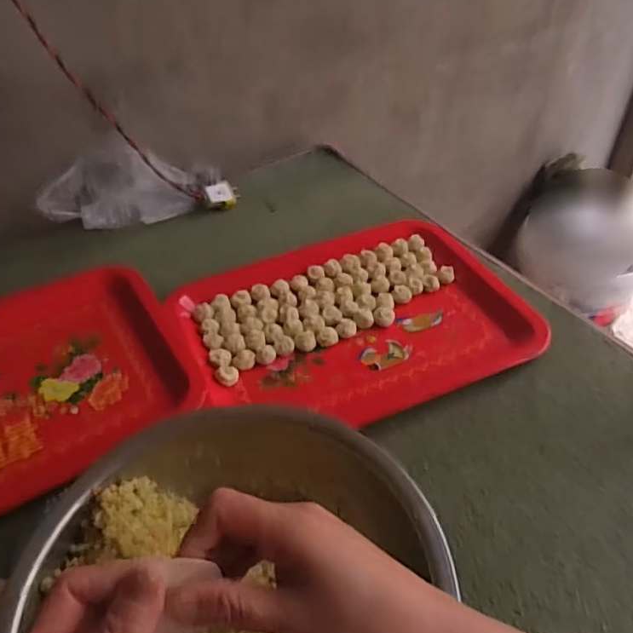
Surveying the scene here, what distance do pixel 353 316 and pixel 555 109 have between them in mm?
942

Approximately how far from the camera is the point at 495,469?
0.472 m

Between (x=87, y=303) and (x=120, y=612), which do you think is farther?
(x=87, y=303)

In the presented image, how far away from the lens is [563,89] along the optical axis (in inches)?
47.91

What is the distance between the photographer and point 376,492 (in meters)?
0.404

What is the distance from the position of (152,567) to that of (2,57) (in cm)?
62.2

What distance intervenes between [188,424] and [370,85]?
72.0cm

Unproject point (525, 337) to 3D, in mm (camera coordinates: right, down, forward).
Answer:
(221, 23, 566)

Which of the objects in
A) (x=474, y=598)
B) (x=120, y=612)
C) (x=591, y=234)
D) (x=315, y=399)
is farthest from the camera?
(x=591, y=234)

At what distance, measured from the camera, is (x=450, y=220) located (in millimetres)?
1258

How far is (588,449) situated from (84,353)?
0.514 m

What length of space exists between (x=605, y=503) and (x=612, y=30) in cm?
118.7

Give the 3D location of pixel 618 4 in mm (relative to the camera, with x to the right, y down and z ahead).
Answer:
(666, -686, 1184)

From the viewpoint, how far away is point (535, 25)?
3.470 ft

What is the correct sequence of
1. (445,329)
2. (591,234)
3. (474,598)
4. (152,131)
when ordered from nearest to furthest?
1. (474,598)
2. (445,329)
3. (152,131)
4. (591,234)

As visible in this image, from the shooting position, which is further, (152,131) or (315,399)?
(152,131)

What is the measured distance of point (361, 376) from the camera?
558 mm

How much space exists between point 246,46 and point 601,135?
1046 millimetres

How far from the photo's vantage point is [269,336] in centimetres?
58.8

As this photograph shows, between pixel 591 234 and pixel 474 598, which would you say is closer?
pixel 474 598

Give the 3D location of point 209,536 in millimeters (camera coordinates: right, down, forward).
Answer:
(-52, 107, 261)

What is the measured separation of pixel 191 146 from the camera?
0.804 m

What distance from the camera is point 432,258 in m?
0.680
